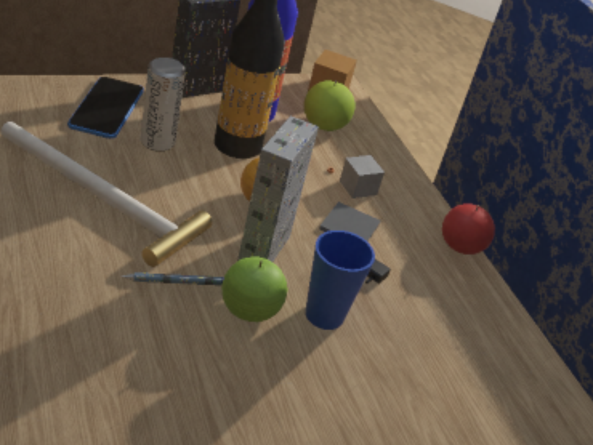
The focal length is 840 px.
Q: Which is farther out, the tile at (350, 221) or the pen at (175, 279)?
A: tile
Q: Where along the depth axis is the surface at (44, 228), counting from the camera? [cm] No need to be exact. Number only.
A: 107
Q: I need the actual distance from the box at (204, 39) to the pen at (175, 279), not the on-screen one. [cm] No need to be exact. Number only.
A: 46
Q: Tell me how far into the scene the box at (204, 39) sits, measured from the camera. [cm] No need to be exact. Number only.
A: 132
Q: Compute the depth of the cube at (361, 176) in camera coordinates. [cm] No need to be exact. Number only.
A: 123
Q: For this image, determine the depth of the surface at (164, 170). [cm] No need to be exact. Number only.
A: 121
Q: How far is the surface at (104, 365) from where the picture was taken? [cm] No need to be exact. Number only.
A: 92
